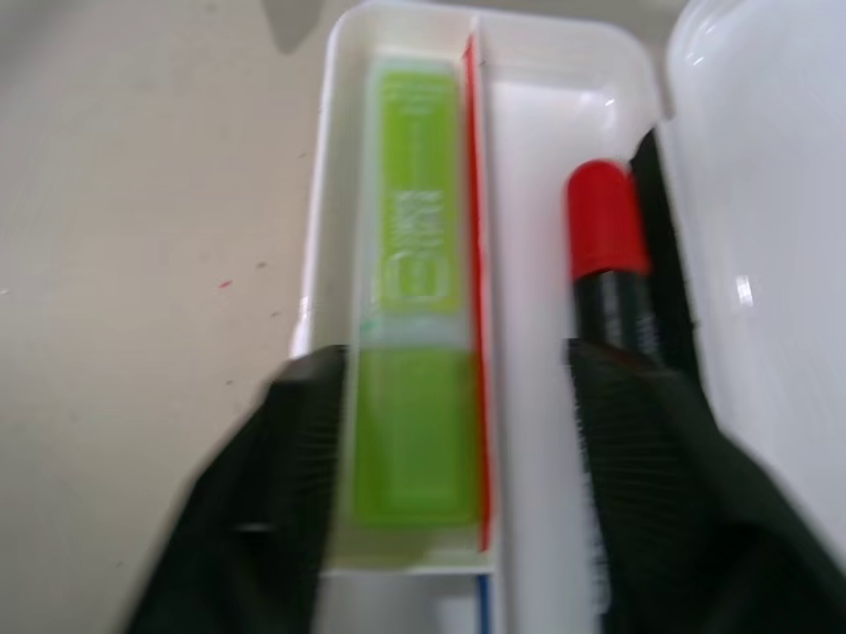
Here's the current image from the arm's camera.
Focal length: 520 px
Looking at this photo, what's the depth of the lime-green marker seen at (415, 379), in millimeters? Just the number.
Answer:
111
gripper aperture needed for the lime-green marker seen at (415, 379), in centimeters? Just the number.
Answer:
2.4
